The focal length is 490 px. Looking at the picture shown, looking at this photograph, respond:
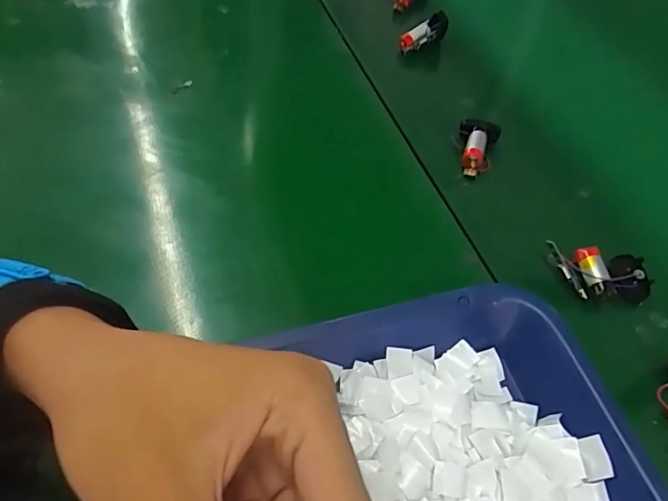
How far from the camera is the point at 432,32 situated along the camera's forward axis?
48.1 cm

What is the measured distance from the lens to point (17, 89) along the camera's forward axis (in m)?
0.414

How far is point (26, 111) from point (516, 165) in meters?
0.834

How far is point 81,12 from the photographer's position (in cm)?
48.7

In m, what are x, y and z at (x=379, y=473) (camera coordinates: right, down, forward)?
(0.022, 0.109, 0.239)

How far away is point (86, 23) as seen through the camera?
48.4cm

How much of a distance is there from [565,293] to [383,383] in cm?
16.5

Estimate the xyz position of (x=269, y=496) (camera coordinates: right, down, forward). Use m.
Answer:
(-0.021, 0.081, 0.162)

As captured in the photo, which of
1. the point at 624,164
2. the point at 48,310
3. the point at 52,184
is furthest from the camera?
the point at 624,164

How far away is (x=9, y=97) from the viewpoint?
16.03 inches

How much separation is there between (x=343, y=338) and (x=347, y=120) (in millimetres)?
526

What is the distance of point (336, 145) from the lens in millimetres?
772

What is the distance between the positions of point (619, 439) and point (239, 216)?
730 millimetres

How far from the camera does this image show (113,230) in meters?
0.340

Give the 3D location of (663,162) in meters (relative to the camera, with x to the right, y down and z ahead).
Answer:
(0.604, -0.160, 0.895)

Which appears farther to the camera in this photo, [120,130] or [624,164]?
[624,164]

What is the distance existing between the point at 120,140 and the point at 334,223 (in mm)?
545

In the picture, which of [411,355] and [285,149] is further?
[285,149]

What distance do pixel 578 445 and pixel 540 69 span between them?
0.784 metres

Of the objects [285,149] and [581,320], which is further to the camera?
[285,149]

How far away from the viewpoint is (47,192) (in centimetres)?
35.9

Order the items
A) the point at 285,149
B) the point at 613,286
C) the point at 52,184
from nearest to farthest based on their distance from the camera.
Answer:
1. the point at 613,286
2. the point at 52,184
3. the point at 285,149

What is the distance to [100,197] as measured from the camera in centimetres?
36.2
